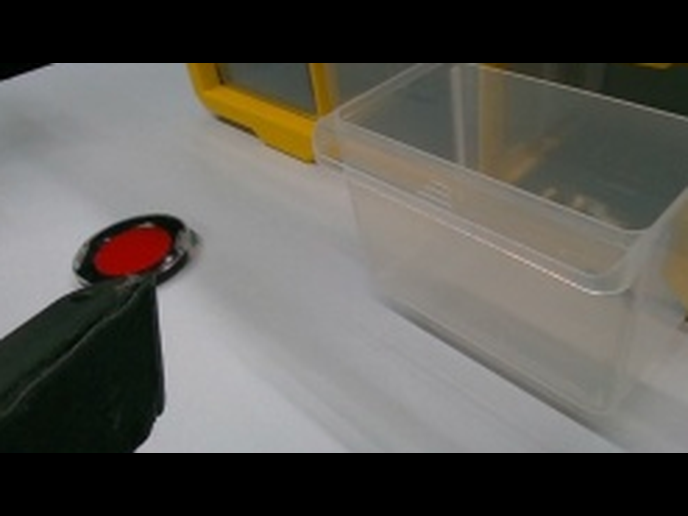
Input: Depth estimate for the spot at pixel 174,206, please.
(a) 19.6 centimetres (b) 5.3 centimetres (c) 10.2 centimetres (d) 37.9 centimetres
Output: d
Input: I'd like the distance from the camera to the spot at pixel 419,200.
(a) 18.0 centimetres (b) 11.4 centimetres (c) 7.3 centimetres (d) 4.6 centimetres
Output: a
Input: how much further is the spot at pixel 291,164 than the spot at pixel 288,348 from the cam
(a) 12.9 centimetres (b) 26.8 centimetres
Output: a
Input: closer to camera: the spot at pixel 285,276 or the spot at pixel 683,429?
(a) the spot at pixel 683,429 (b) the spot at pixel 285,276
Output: a
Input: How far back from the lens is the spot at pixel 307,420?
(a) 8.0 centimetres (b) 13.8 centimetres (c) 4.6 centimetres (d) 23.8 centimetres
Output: d
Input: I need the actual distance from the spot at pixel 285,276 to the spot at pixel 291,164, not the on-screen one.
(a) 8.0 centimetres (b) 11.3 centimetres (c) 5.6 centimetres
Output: b
